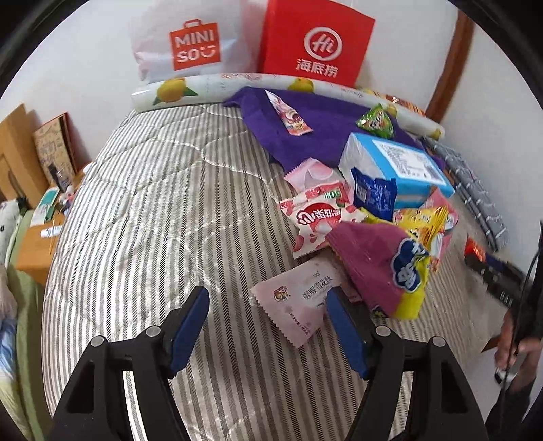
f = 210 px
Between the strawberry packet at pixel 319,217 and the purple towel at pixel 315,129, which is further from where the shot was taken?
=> Probably the purple towel.
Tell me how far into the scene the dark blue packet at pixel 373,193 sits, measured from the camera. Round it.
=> Its depth is about 17 cm.
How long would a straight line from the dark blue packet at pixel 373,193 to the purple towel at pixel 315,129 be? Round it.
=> My estimate is 20 cm.
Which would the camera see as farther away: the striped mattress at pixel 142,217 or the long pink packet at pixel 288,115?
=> My answer is the long pink packet.
